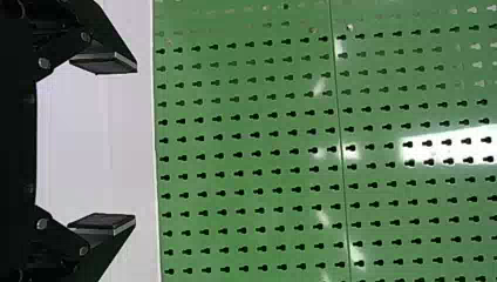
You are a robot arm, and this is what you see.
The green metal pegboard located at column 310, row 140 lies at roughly 26 inches from the camera.
